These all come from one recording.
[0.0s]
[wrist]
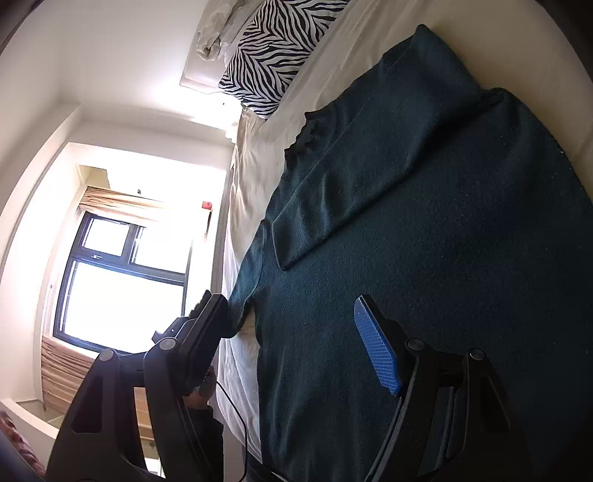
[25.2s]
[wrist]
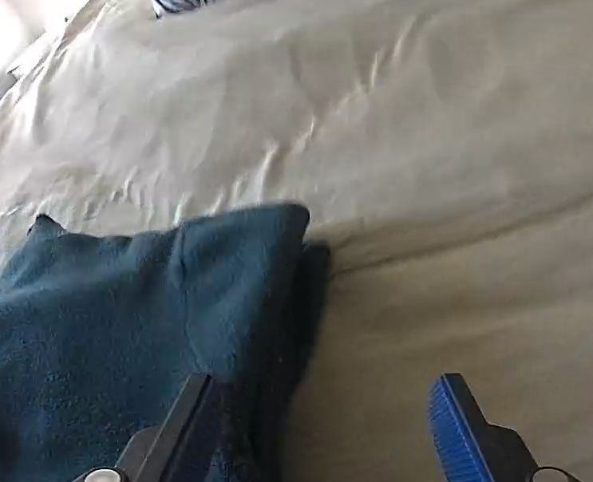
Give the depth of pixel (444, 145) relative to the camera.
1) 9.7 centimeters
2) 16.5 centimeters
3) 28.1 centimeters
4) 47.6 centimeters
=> 3
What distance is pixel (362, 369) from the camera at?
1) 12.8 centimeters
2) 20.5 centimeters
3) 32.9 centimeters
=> 2
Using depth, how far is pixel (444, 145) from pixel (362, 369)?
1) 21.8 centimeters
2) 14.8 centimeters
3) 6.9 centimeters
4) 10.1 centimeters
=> 2
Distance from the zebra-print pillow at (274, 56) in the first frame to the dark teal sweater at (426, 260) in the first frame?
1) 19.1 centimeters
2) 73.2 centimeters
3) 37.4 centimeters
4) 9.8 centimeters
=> 2
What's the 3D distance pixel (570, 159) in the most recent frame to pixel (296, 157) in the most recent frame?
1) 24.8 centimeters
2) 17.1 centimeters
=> 2
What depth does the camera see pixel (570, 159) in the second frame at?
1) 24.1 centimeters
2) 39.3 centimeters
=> 1
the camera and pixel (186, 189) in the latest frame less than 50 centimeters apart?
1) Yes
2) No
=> 1
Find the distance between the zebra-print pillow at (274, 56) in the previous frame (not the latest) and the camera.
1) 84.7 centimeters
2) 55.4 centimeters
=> 2
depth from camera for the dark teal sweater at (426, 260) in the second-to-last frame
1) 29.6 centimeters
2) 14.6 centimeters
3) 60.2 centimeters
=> 2
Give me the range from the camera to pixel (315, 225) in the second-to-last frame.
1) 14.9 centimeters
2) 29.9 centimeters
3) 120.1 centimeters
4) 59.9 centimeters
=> 2
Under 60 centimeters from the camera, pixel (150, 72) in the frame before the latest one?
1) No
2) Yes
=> 1
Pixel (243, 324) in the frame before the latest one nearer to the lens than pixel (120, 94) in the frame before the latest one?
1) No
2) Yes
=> 2
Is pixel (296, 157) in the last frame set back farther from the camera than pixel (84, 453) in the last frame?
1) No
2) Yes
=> 2
